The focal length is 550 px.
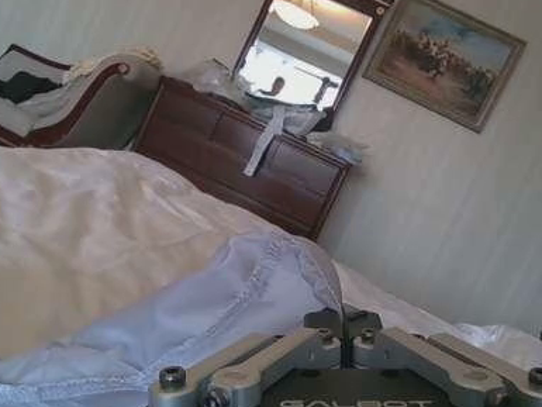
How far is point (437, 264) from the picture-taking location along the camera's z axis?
3420 millimetres

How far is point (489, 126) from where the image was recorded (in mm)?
3314

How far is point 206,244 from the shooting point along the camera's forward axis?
1061mm

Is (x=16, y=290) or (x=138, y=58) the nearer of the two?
(x=16, y=290)

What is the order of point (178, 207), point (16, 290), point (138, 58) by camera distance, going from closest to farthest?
point (16, 290) < point (178, 207) < point (138, 58)

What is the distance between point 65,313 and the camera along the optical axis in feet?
1.809

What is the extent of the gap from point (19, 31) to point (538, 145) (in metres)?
3.476

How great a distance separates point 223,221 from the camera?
134.2cm

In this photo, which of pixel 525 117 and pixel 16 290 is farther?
pixel 525 117

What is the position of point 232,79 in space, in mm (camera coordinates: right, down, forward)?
(-215, -716, 3191)

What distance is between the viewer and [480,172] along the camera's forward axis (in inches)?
131.52

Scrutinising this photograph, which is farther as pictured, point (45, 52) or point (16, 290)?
point (45, 52)

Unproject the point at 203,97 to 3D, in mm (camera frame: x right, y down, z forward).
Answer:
(-373, -591, 3102)

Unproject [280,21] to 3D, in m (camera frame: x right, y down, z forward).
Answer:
(0.065, -1.149, 3.460)

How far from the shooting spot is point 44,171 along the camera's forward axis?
1.056 metres

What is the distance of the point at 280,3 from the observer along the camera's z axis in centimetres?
345.3

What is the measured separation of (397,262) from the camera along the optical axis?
3.461 m

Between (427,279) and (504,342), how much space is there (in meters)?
2.134

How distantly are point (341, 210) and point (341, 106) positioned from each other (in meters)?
0.662

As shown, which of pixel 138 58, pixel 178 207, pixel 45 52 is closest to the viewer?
pixel 178 207

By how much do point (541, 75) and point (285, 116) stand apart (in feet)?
5.312

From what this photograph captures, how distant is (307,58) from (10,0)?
2066mm

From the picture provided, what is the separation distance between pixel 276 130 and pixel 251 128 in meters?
0.152
